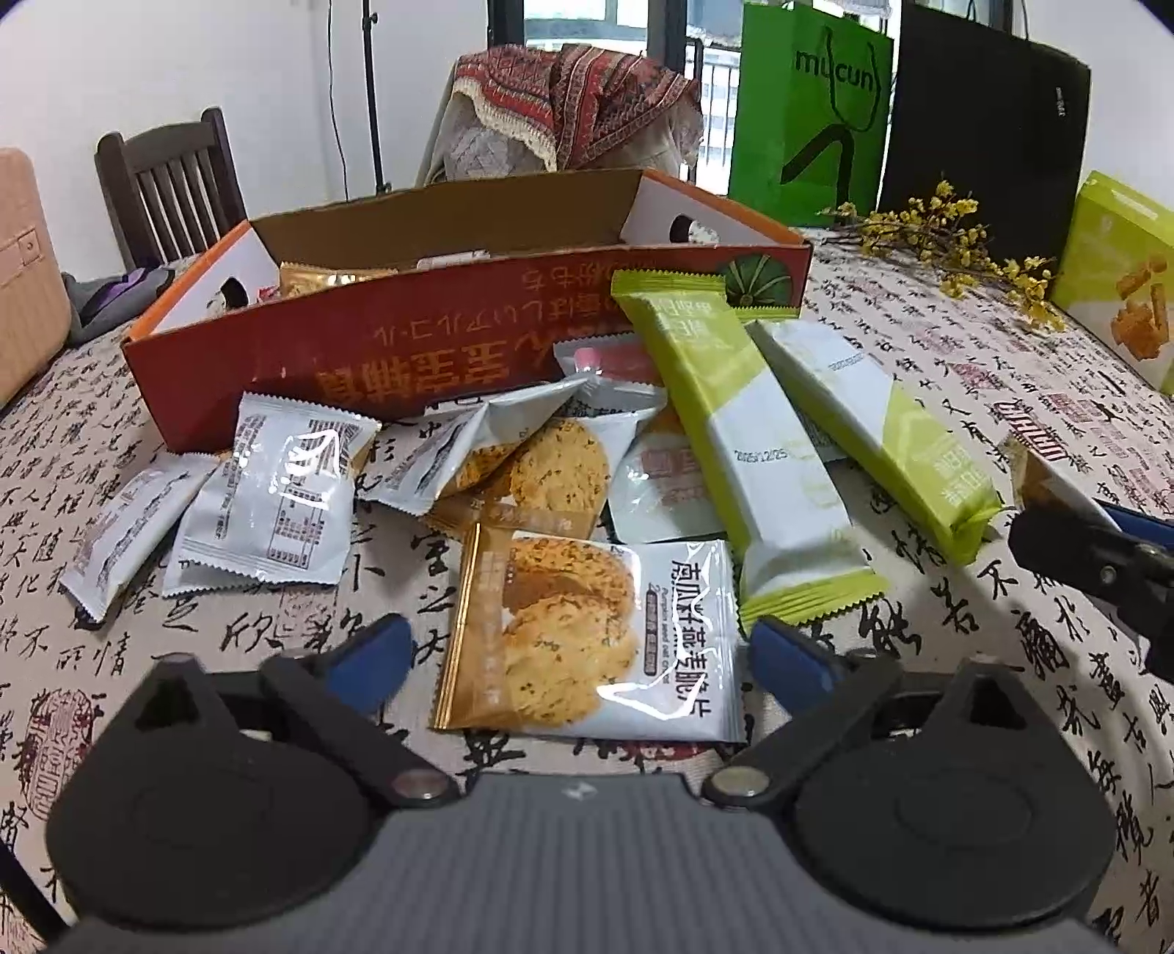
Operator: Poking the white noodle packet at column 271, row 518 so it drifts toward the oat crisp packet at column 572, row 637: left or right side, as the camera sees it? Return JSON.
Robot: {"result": "left"}
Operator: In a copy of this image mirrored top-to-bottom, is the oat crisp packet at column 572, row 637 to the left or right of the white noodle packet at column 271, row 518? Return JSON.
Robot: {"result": "right"}
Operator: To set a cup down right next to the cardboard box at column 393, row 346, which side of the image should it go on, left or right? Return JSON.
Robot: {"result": "left"}
